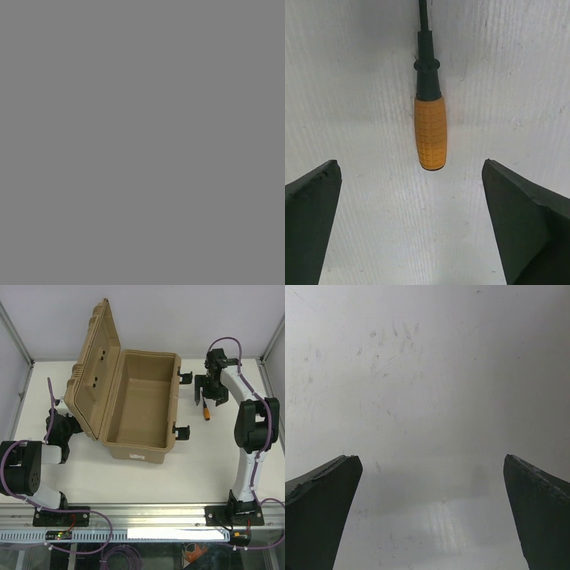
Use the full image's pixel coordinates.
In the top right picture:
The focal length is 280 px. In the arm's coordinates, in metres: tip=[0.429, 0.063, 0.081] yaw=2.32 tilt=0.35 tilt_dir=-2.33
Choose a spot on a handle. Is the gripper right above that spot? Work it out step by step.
Handle: pixel (430, 133)
Going straight down, the gripper lands at: (414, 120)
Error right in the picture ≈ 0.010 m
Error up in the picture ≈ -0.008 m
Picture right, in the arm's axes = (cos(yaw), sin(yaw)) = (cos(2.32), sin(2.32)) = (-0.681, 0.732)
Picture up, in the arm's axes = (-sin(yaw), cos(yaw)) = (-0.732, -0.681)
Move = error right * picture right + error up * picture up = 0.010 * (-0.681, 0.732) + (-0.008) * (-0.732, -0.681) = (-0.001, 0.013) m
Goal = tip + move = (0.429, 0.063) + (-0.001, 0.013) = (0.428, 0.076) m
Length of the move = sqrt((-0.001)^2 + 0.013^2) = 0.013 m
Lined up (within 0.02 m)? 0.013 < 0.02, so yes
